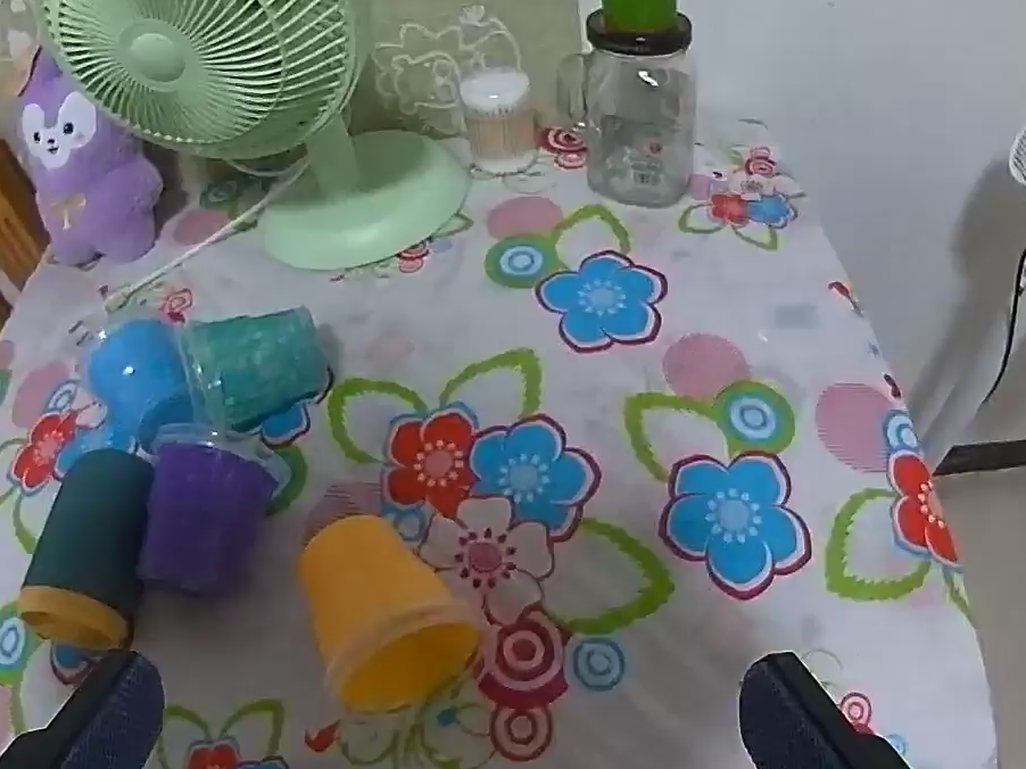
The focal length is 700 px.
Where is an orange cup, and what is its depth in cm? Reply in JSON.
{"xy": [394, 633], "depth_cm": 26.7}
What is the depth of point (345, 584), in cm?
29.3
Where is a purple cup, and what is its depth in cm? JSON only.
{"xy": [211, 494], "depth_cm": 33.4}
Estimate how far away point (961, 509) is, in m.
1.037
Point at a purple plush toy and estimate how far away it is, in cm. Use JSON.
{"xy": [97, 181], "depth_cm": 51.3}
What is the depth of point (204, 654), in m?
0.350
